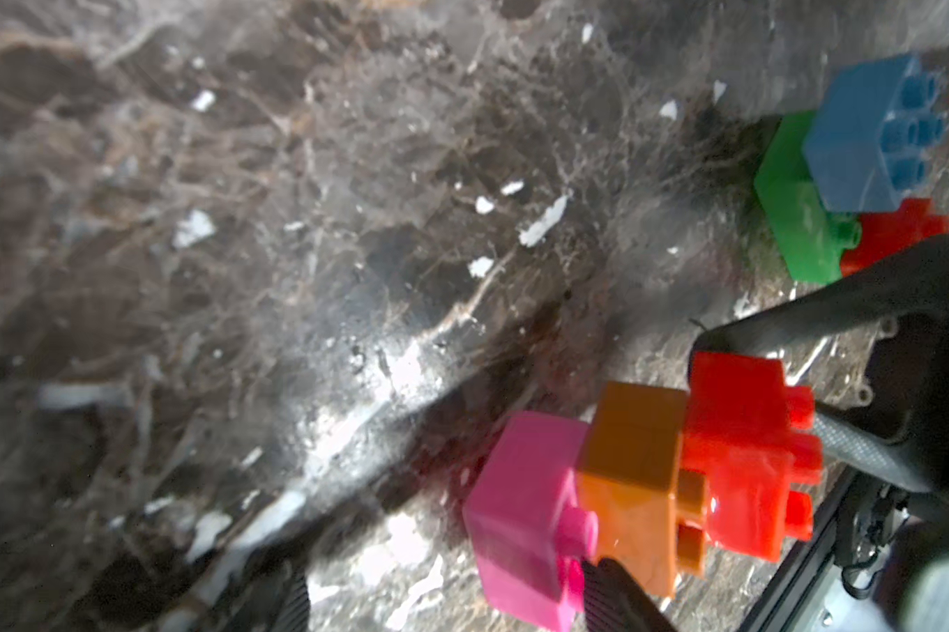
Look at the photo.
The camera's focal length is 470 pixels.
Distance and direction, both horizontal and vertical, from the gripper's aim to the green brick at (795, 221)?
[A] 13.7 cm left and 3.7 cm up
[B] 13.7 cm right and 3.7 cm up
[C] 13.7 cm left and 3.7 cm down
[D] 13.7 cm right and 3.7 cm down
B
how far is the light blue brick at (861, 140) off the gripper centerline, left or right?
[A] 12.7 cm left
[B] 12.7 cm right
B
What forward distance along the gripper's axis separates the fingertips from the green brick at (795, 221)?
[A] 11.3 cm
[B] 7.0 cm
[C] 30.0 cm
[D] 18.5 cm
A
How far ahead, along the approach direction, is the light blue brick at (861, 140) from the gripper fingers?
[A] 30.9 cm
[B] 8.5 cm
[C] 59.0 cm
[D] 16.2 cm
B
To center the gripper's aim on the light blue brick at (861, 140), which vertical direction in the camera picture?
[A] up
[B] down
A
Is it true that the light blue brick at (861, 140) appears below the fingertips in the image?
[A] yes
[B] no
B
